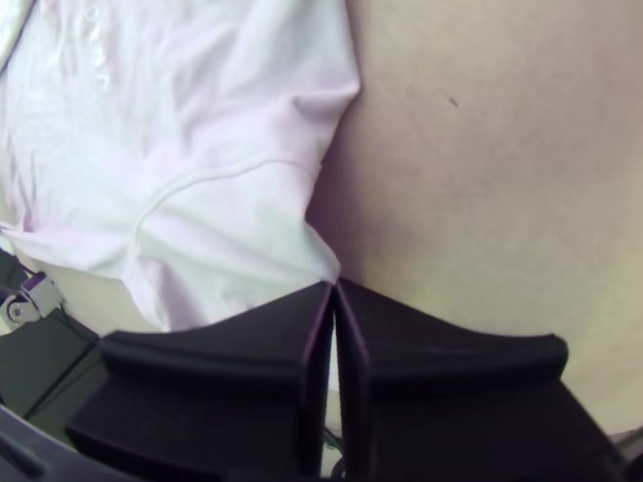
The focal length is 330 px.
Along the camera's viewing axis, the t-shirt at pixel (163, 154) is 15 centimetres out.
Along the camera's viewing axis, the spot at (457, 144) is 11 centimetres out.
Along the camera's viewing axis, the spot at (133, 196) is 18 centimetres out.
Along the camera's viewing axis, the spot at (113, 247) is 22 centimetres out.
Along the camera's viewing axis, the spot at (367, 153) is 13 centimetres out.
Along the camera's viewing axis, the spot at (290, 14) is 9 centimetres out.
